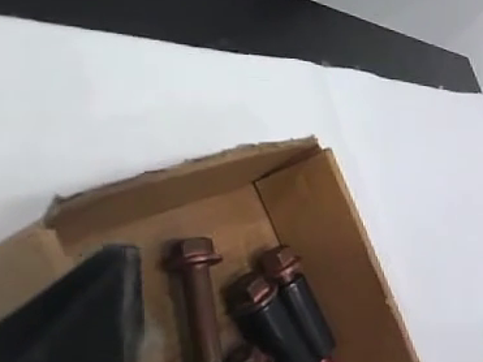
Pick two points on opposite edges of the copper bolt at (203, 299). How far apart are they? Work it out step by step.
True span ≈ 4.2 cm
Edges: (184, 240), (222, 354)
Apparent span = sqrt((222 - 184)^2 + (354 - 240)^2) = 120 px
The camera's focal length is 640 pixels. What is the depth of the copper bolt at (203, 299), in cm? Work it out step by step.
Distance = focal length * true span / apparent span = 640 * 4.2 / 120 = 22.4 cm
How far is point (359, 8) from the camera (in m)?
0.830
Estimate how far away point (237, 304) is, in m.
0.246
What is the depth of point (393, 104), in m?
0.492
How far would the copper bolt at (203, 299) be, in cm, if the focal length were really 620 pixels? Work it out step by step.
Distance = focal length * true span / apparent span = 620 * 4.2 / 120 = 21.7 cm
